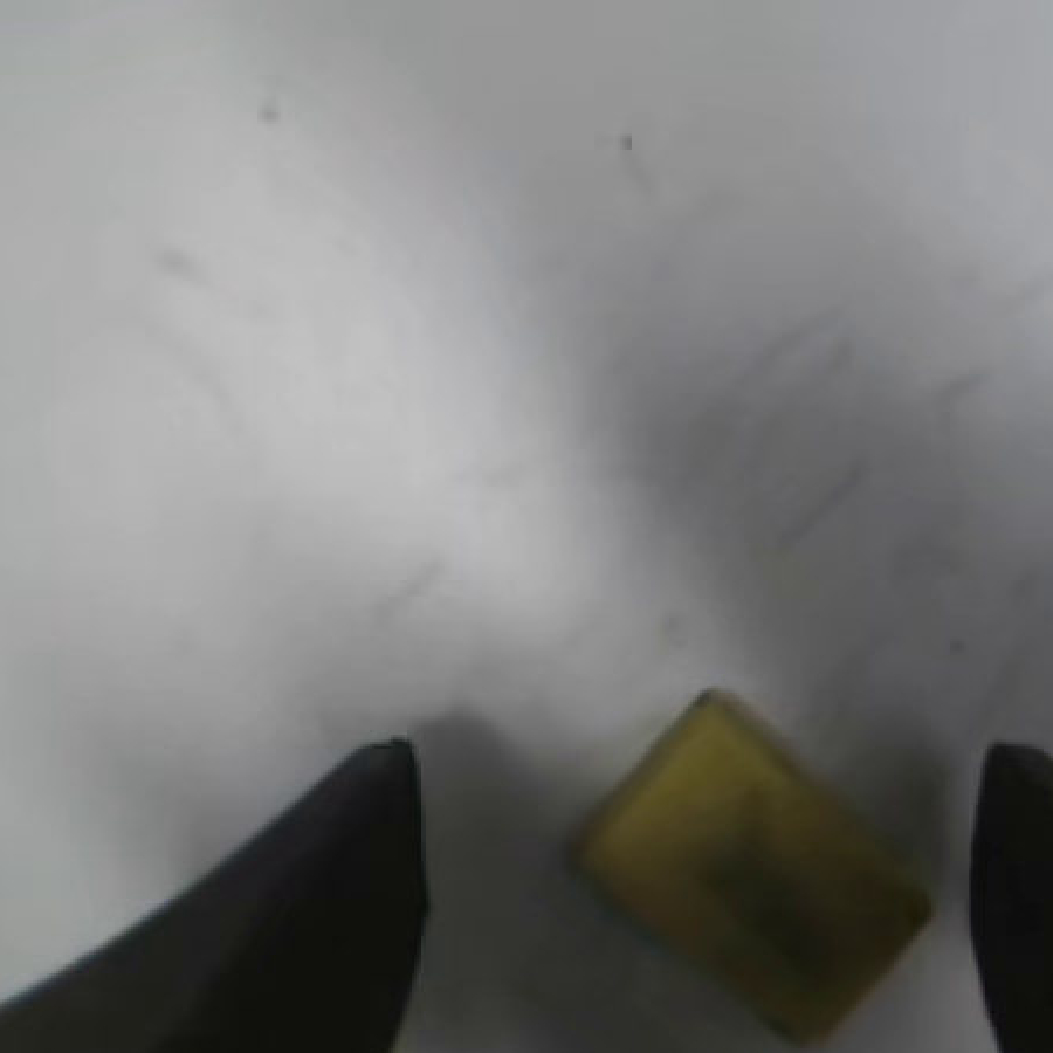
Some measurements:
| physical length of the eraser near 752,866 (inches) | 1.3 |
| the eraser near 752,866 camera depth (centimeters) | 11.9 |
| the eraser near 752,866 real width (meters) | 0.023 |
